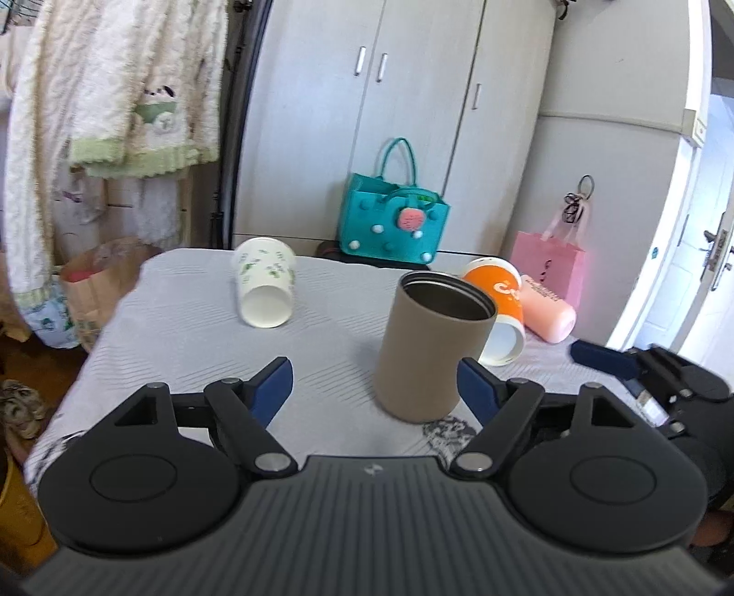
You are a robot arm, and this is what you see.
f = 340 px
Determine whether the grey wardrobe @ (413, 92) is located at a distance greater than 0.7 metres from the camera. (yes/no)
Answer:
Yes
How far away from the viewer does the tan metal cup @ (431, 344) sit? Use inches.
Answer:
8.8 inches
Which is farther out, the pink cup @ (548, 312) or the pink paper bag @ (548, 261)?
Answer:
The pink paper bag
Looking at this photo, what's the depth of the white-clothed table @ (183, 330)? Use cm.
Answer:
29.0 centimetres
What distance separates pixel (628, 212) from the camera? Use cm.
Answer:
77.6 centimetres
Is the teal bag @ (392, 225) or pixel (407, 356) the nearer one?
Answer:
Pixel (407, 356)
